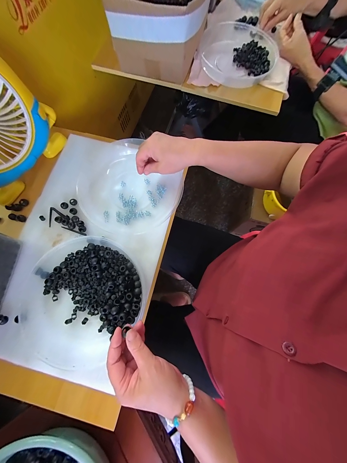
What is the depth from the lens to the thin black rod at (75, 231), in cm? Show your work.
Edge pixels: (61, 227), (86, 234)
Real span across the line of sight ≈ 5.8 cm
Apparent span = √((86 - 61)² + (234 - 227)²) = 26 px
Focal length ≈ 170 px
Distance from the camera = focal length × real span / apparent span = 170 × 5.8 / 26 = 37.9 cm
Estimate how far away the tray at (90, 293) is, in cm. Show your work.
Edge pixels: (122, 249), (36, 356)
Real span across the line of sight ≈ 26.8 cm
Apparent span = √((122 - 36)² + (356 - 249)²) = 137 px
Distance from the camera = focal length × real span / apparent span = 170 × 26.8 / 137 = 33.3 cm
